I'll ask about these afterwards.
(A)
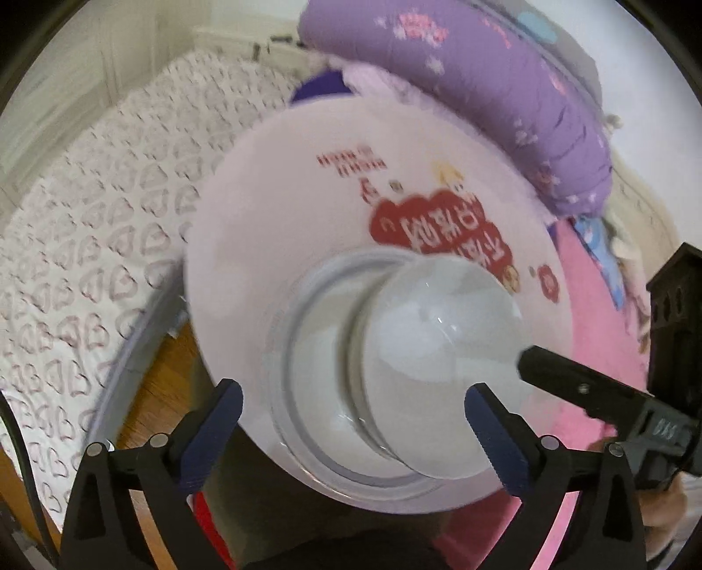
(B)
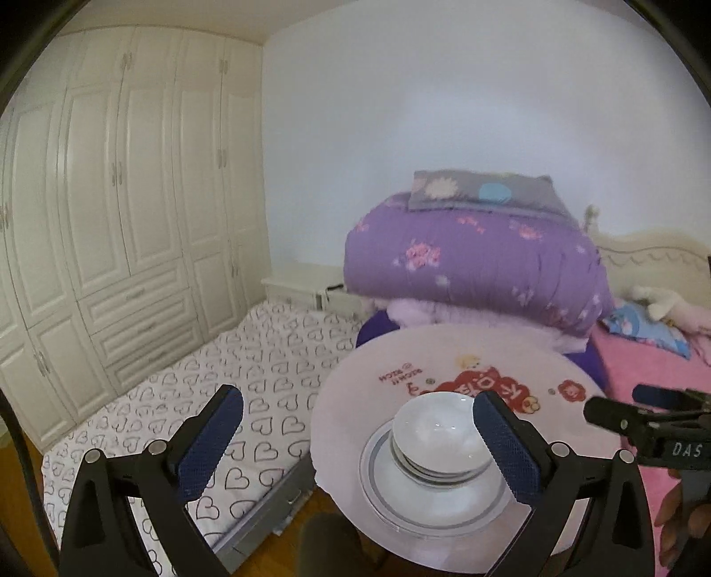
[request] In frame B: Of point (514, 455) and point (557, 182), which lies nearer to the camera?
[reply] Point (514, 455)
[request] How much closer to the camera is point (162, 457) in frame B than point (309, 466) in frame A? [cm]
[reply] 15 cm
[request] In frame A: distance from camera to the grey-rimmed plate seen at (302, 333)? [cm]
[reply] 25 cm
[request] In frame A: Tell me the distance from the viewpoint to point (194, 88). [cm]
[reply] 61 cm
